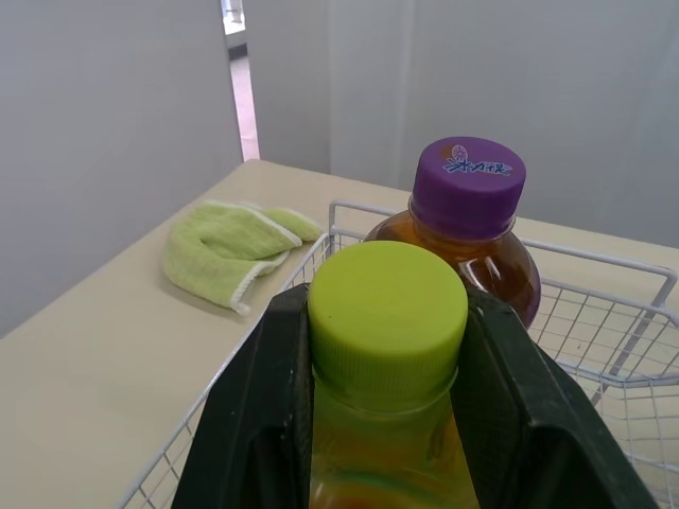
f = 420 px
### How far is the point at (359, 386) from where the picture was taken? Give it in inches. A rough figure will do.
The scene depth at the point at (359, 386) is 3 in.

### Relative to the camera, is the point at (633, 175) farther off than the point at (232, 276)? True or false?
True

### Hey, which is nearer the camera, the point at (310, 397) or the point at (208, 29)?
Comparing the point at (310, 397) with the point at (208, 29), the nearer to the camera is the point at (310, 397).

### Between the point at (208, 29) and the point at (232, 276), what's the distance? Give it in inches. A rough figure will do.
In the real scene, the point at (208, 29) and the point at (232, 276) are separated by 20 in, point to point.

### Depth to the point at (11, 83), please. Give it in inches. A rough figure will do.
The distance from the camera to the point at (11, 83) comes out to 20 in.

### How far away from the viewer does the point at (214, 109) sit? Give it in inches. A rough figure will do.
The point at (214, 109) appears at a camera distance of 31 in.

### Can you measure the point at (359, 386) to the point at (11, 83)? Give it in inches. A rough figure will do.
The actual distance between the point at (359, 386) and the point at (11, 83) is close to 25 in.

### How much is the distance from the point at (214, 109) to the point at (633, 175)? Give it in inches. A rough figure will do.
The vector from the point at (214, 109) to the point at (633, 175) has a length of 35 in.

